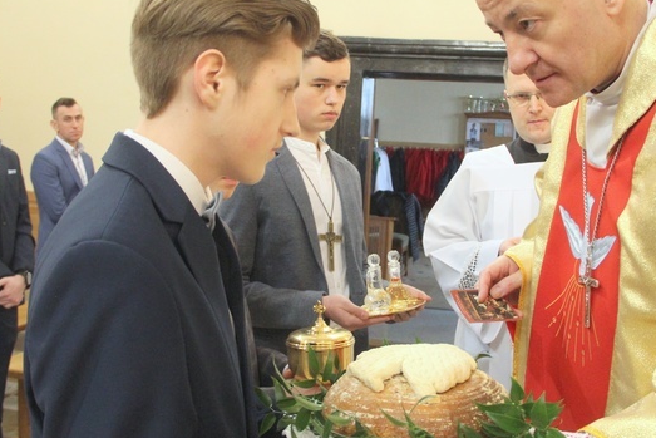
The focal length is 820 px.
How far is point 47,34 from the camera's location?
7.11 m

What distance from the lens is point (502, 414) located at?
4.00ft

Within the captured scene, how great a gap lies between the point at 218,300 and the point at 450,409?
402 millimetres

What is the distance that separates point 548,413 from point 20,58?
22.6 ft

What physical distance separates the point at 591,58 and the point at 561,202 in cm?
44

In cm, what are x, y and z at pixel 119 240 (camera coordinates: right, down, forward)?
(-28, 3, 110)

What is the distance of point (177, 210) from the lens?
3.98 feet

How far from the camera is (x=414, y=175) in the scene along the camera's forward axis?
10.0m

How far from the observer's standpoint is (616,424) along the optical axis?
4.48 feet

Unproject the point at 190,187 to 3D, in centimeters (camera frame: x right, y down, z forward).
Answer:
(-21, -5, 127)

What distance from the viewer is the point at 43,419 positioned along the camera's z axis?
1.18 metres

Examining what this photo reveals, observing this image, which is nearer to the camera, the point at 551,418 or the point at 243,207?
the point at 551,418

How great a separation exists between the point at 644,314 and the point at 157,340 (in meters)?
0.96

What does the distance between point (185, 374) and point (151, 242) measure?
0.19m

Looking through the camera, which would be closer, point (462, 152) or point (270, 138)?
point (270, 138)

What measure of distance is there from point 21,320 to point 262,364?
4.06m

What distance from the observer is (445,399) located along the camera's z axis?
1277 millimetres

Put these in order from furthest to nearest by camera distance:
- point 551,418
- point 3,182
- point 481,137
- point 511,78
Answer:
point 481,137
point 3,182
point 511,78
point 551,418

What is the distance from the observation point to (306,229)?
2836mm

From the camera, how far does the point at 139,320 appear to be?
1.07 meters

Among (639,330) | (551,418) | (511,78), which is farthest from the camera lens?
(511,78)

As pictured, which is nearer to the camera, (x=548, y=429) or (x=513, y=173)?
(x=548, y=429)

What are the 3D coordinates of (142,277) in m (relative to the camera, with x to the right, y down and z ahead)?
(-0.24, 0.08, 1.09)
